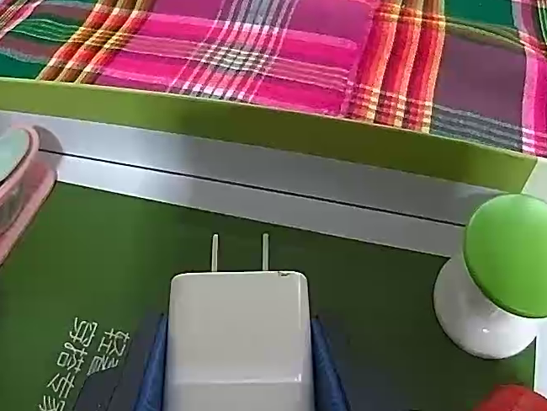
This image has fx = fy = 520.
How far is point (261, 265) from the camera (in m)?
0.144
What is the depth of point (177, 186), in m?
0.162
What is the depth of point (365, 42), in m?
0.197
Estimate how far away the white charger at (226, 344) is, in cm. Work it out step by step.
True size ≈ 3.1 cm
Opposite edges: (167, 344), (310, 344)
Apparent size = 310 − 167 = 143 px
Depth = focal length × true size ÷ apparent size = 520 × 3.1 ÷ 143 = 11.3 cm
